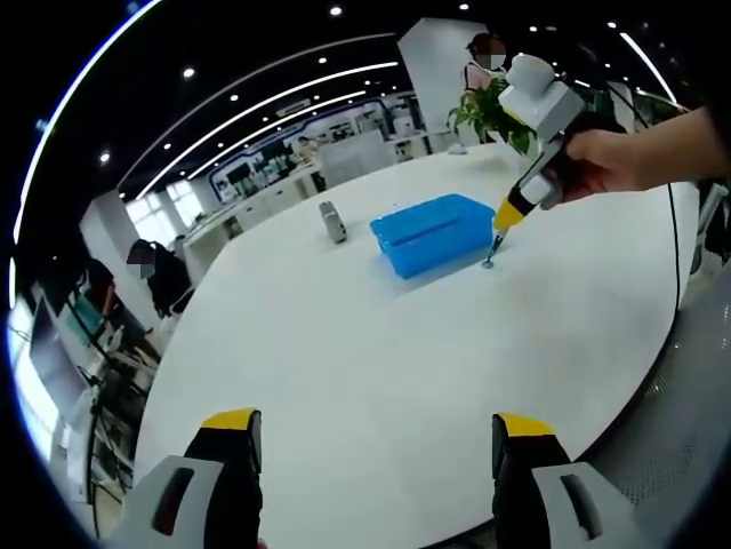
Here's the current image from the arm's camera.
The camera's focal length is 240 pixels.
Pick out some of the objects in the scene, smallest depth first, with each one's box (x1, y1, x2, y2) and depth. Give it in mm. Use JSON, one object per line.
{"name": "blue plastic bin", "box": [370, 193, 495, 279], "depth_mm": 320}
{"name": "green potted plant", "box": [448, 77, 533, 156], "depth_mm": 513}

